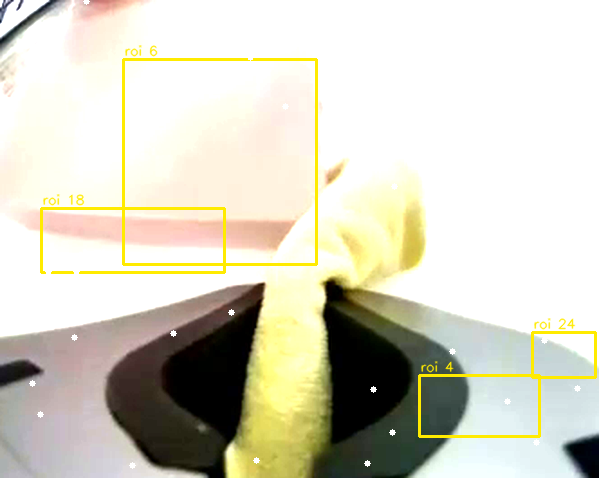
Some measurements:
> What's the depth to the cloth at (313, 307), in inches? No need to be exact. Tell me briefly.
The cloth at (313, 307) appears at a camera distance of 4 inches.
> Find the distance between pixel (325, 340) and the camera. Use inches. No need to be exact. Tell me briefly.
Seen from the camera, pixel (325, 340) lies at a depth of 4 inches.
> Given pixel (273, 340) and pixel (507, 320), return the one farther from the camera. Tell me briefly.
Looking at pixel (273, 340) and pixel (507, 320), the one further back is pixel (507, 320).
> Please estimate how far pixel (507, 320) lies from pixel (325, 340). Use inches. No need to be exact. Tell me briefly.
The distance of pixel (507, 320) from pixel (325, 340) is about 5 inches.
